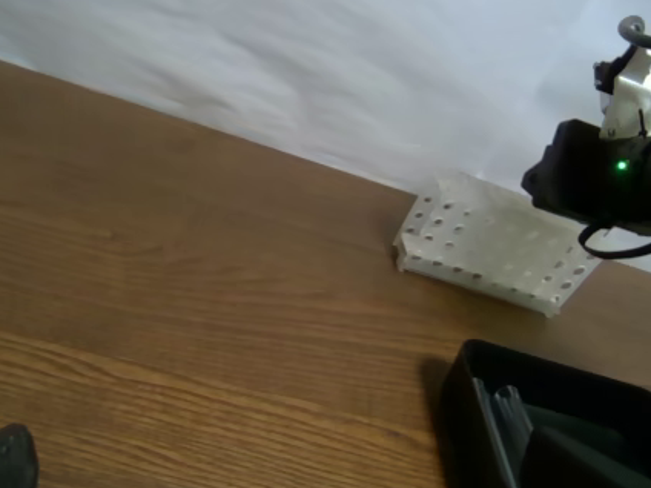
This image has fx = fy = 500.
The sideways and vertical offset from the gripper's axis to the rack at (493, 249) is 0.196 m to the right and 0.115 m down.
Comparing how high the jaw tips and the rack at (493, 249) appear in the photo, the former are lower.
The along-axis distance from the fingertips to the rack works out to 0.366 m.
